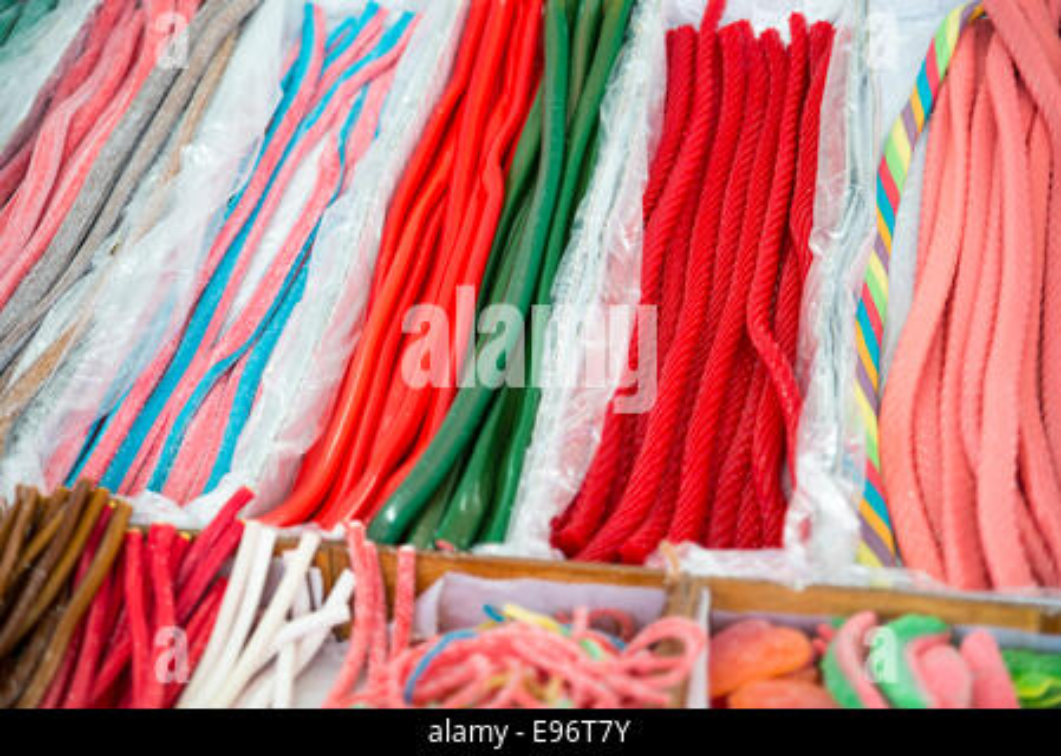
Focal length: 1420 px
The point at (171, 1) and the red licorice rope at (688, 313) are 517 mm apart.
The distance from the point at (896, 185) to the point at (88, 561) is 547 mm.
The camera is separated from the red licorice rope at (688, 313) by 882 mm.
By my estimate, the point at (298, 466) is 898 mm from the camera.
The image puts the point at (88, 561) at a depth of 787 mm.
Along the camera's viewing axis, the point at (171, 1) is 1121 mm out.
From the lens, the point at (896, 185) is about 918 mm away.
